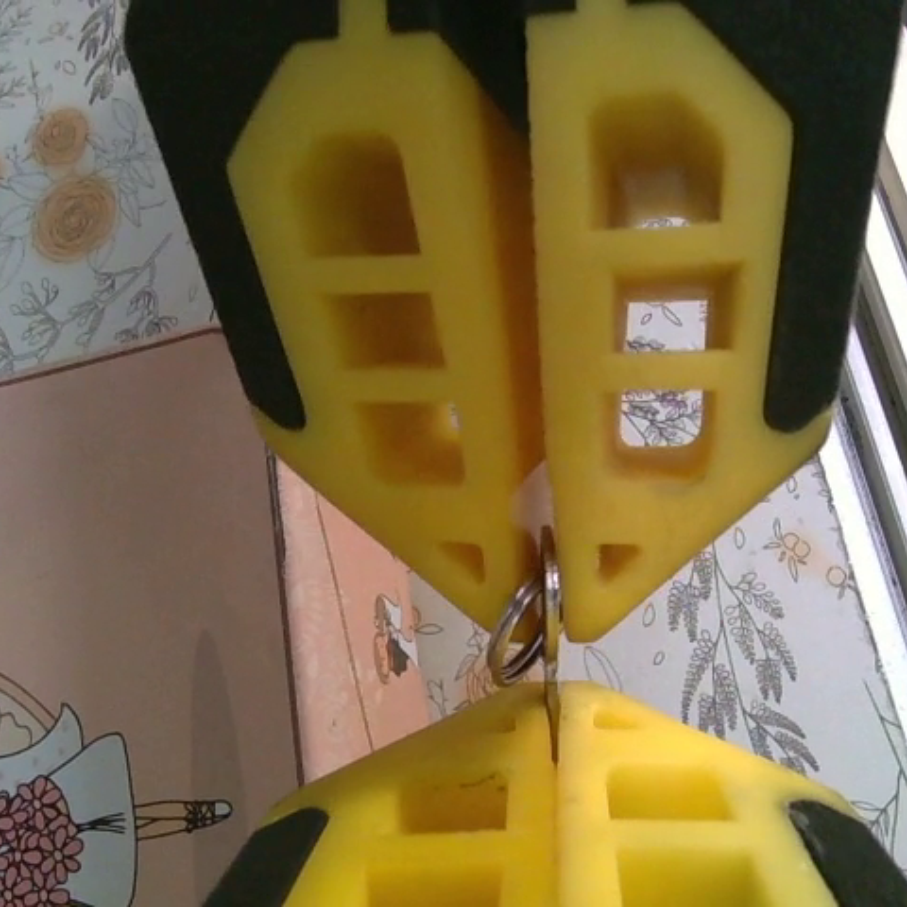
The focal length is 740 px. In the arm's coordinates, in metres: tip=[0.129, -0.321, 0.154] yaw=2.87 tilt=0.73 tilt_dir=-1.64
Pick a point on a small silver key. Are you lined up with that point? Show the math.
Small silver key: at (552, 633)
Going straight down, the gripper lands at: (637, 679)
Gap right in the image ≈ 0.002 m
Gap up in the image ≈ 0.011 m
Image right, in the arm's axes = (cos(yaw), sin(yaw)) = (cos(2.87), sin(2.87)) = (-0.963, 0.268)
Image up, in the arm's axes = (-sin(yaw), cos(yaw)) = (-0.268, -0.963)
Move = gap right · image right + gap up · image up = 0.002 · (-0.963, 0.268) + 0.011 · (-0.268, -0.963) = (-0.005, -0.010) m
Target = tip + move = (0.129, -0.321) + (-0.005, -0.010) = (0.124, -0.331) m
Length of the move = √((-0.005)² + (-0.010)²) = 0.011 m
Lined up (within 0.02 m)? 0.011 < 0.02, so yes
